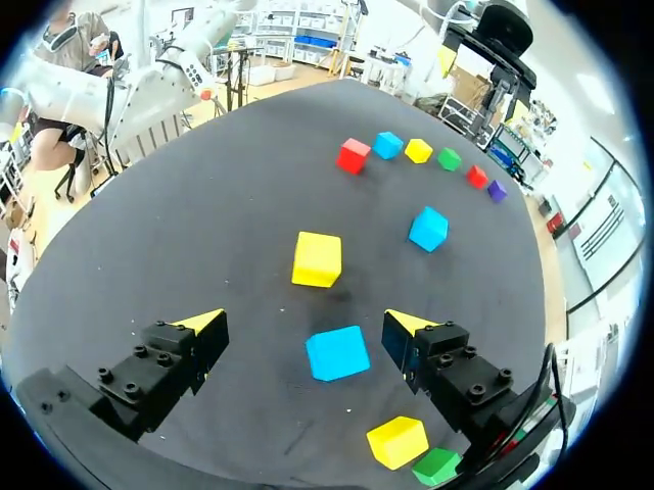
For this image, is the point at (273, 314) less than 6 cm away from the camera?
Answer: nope
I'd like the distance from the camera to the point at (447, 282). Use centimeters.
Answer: 19.1 cm
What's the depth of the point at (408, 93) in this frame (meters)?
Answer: 3.081 m
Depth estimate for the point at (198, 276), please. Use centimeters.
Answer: 15.2 cm
